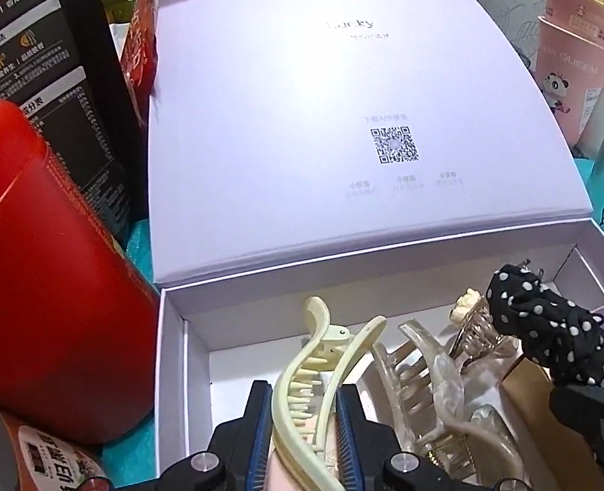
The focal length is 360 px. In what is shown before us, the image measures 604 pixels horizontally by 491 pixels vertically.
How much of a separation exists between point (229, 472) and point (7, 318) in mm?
85

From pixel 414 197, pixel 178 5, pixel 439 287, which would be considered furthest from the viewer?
pixel 178 5

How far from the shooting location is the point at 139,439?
0.149 meters

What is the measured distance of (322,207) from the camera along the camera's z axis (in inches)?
5.74

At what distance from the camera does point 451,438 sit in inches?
3.73

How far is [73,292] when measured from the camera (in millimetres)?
110

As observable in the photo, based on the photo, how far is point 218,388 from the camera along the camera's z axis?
16.2 cm

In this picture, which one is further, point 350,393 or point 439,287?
point 439,287

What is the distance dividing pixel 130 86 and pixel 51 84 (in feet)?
0.175

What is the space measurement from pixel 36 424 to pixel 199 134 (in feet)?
0.481

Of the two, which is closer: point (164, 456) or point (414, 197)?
point (164, 456)

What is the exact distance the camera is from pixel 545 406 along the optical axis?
11.7 centimetres

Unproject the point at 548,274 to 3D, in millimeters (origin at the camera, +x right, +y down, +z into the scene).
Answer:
(146, 12, 179)

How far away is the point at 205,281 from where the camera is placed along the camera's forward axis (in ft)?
0.457

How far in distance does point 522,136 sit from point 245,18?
167 mm

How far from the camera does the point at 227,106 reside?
0.162m

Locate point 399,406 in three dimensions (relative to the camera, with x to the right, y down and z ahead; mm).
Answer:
(36, 57, 118)

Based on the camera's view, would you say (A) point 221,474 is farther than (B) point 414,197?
No

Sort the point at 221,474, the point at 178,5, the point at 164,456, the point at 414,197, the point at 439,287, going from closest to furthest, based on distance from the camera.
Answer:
the point at 221,474, the point at 164,456, the point at 414,197, the point at 439,287, the point at 178,5

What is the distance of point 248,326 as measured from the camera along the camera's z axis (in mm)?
164

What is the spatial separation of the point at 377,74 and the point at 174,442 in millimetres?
187

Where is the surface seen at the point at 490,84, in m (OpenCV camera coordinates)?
(0.103, -0.094, 0.170)

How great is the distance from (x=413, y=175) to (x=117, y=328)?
0.457ft
